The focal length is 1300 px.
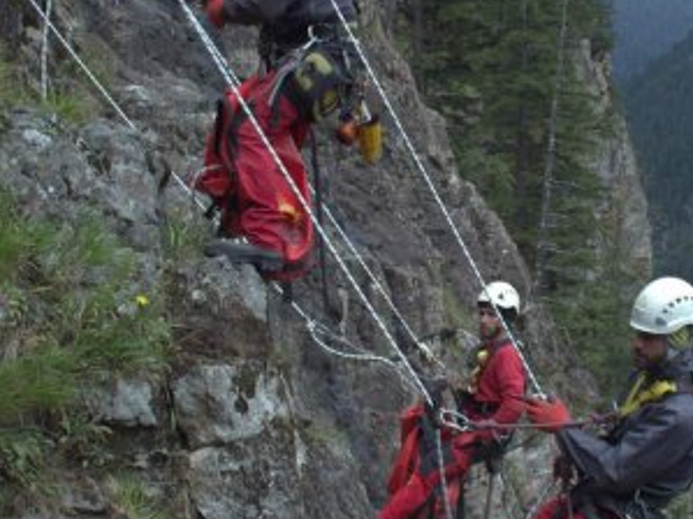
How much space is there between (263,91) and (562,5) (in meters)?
23.6

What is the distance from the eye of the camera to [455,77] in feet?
88.3

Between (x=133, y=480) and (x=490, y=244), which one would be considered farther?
(x=490, y=244)

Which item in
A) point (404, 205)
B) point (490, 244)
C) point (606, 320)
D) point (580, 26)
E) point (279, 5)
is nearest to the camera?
point (279, 5)

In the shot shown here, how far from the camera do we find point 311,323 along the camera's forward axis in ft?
26.1

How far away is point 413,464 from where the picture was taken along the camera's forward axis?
8.14m

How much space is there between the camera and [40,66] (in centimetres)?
745

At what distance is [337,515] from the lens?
6.19m

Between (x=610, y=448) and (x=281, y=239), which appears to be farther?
(x=281, y=239)

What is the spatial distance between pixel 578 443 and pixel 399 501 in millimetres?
2418

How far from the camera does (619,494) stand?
5878 millimetres

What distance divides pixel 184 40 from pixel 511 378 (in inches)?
142

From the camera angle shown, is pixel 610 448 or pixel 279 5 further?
pixel 279 5

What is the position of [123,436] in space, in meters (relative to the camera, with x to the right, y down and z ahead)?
(-0.92, 0.73, 5.45)

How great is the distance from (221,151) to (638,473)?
2.89m

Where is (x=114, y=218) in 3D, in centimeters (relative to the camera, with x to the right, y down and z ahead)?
(-111, -19, 632)

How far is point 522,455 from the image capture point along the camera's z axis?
43.8 feet

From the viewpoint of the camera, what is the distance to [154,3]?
10018 millimetres

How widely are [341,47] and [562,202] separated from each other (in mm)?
18766

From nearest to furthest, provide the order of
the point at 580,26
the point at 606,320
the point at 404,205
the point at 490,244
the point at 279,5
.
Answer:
1. the point at 279,5
2. the point at 404,205
3. the point at 490,244
4. the point at 606,320
5. the point at 580,26

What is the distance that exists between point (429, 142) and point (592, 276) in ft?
36.0

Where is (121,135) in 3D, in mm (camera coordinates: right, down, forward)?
(-1158, -641, 6818)

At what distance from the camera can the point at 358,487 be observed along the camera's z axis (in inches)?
262
